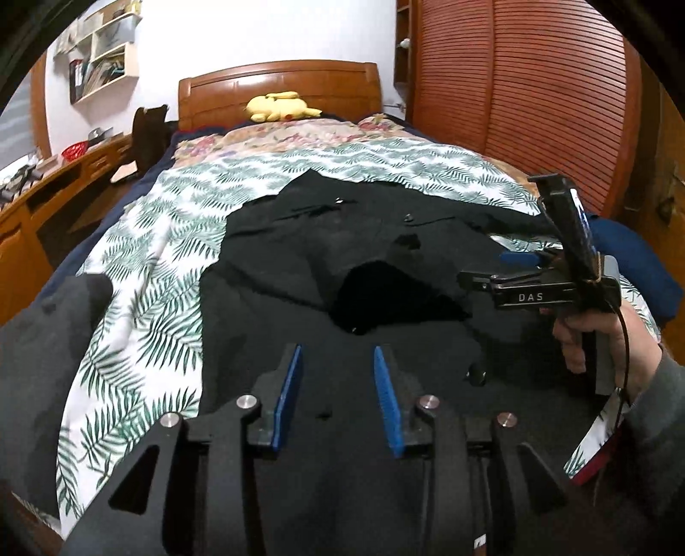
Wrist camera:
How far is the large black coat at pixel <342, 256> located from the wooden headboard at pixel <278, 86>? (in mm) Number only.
1803
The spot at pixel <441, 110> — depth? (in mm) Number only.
1185
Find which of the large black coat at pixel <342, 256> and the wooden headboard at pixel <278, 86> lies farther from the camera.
wooden headboard
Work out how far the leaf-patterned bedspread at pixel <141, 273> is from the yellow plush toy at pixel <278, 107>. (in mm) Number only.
1472
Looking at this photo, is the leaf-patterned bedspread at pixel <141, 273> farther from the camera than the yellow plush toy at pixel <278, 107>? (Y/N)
N
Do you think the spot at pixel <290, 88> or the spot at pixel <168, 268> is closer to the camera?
spot at pixel <168, 268>
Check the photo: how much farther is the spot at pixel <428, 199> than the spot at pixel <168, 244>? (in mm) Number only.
104
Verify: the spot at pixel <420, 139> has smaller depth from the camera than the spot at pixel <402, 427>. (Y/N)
N
